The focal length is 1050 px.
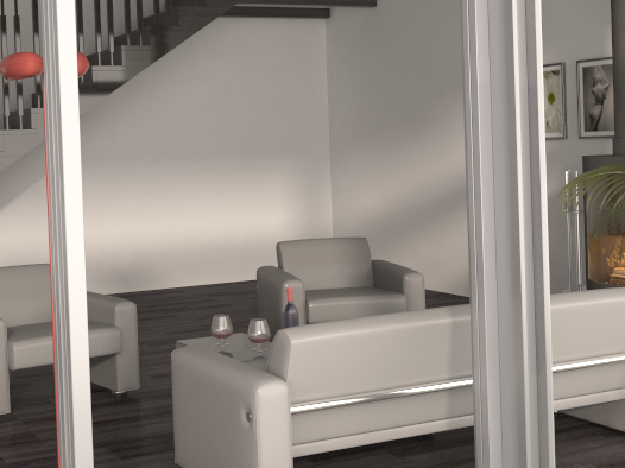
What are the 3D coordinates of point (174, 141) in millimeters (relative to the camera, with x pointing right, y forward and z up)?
(-1367, 10308, 909)

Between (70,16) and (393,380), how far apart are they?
2024mm

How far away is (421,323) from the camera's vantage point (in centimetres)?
419

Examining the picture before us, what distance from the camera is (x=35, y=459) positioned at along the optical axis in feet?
15.7

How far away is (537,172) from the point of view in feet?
12.3

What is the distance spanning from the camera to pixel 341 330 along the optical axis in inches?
158

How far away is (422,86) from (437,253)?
1529mm

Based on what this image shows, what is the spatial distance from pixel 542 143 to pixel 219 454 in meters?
1.70

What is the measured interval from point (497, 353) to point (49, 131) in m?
1.80

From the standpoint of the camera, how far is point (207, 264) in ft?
34.7

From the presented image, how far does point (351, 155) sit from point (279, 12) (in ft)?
5.36

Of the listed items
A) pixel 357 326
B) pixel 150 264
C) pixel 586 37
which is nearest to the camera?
pixel 357 326

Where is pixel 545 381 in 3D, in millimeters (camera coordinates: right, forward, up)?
(810, 3820, -513)

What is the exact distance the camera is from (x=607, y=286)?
6.92 metres

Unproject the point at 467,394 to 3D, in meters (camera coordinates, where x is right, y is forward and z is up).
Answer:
(0.63, 4.45, -0.66)

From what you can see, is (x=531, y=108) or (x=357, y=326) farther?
(x=357, y=326)

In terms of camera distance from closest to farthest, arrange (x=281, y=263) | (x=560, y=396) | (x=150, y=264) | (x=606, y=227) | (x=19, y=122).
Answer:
(x=560, y=396) → (x=606, y=227) → (x=281, y=263) → (x=19, y=122) → (x=150, y=264)

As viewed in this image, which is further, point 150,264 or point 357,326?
point 150,264

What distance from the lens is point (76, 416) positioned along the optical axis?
3.02 metres

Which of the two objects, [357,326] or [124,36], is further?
[124,36]

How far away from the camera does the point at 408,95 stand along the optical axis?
988 cm

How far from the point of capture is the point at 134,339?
5.96 m

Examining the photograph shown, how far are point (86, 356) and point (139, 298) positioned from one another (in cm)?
676
